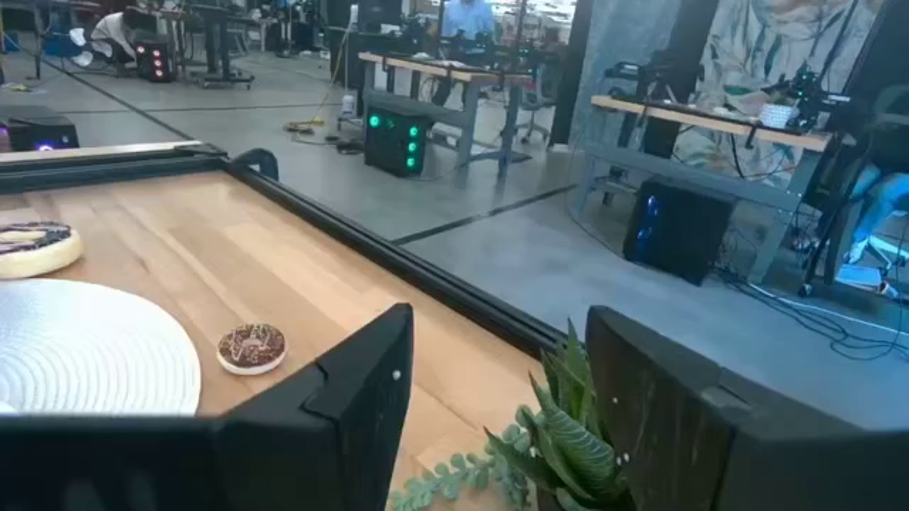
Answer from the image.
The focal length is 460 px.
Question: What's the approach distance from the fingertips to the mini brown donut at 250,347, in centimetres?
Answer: Roughly 20.2 centimetres.

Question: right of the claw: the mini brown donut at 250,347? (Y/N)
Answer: N.

